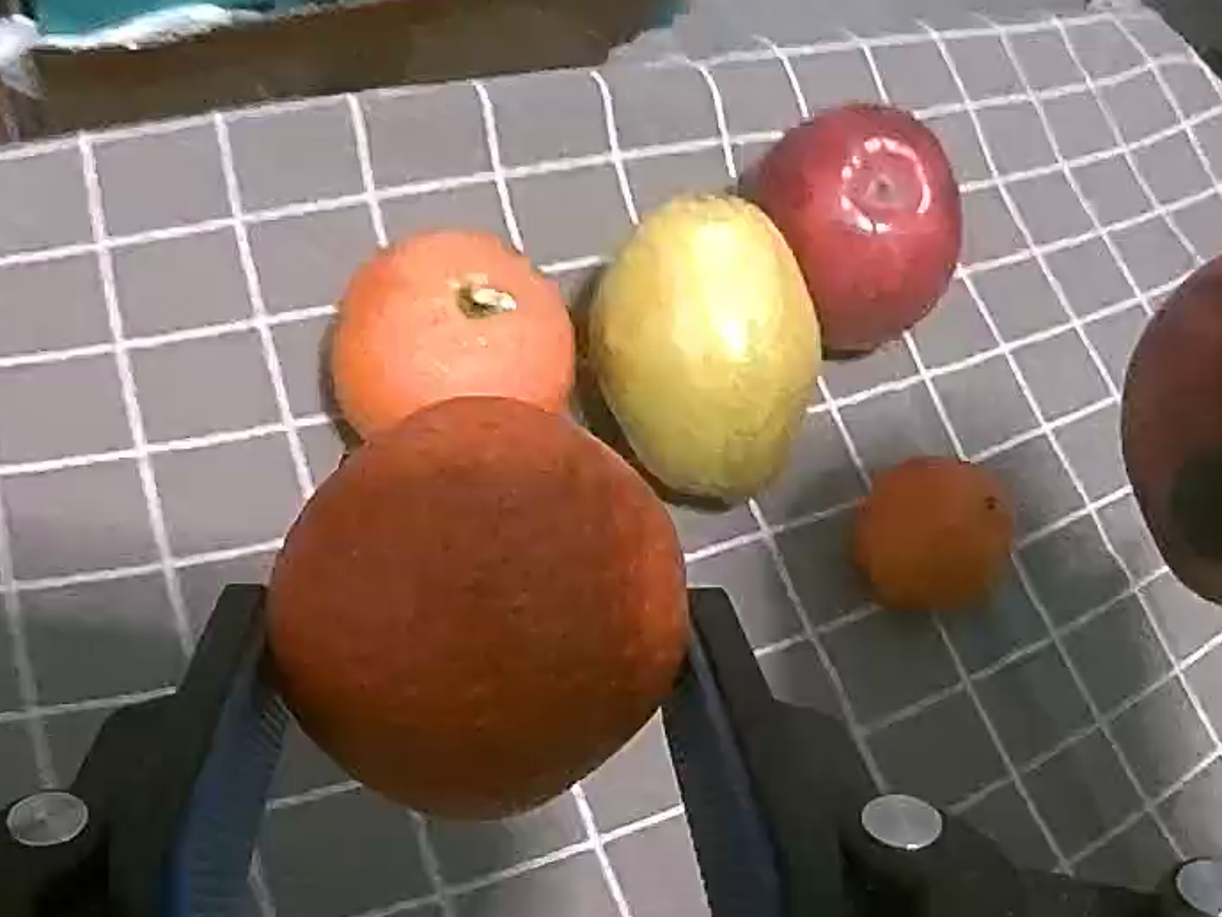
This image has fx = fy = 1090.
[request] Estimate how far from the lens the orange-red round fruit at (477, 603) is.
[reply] 9.6 cm from the camera.
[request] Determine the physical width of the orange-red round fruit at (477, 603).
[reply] It measures about 4.1 cm.
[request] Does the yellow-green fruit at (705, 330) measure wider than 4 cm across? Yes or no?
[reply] Yes.
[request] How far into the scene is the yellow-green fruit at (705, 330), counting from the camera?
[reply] Roughly 26.5 cm.
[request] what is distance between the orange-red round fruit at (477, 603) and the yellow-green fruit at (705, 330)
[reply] roughly 18.1 cm
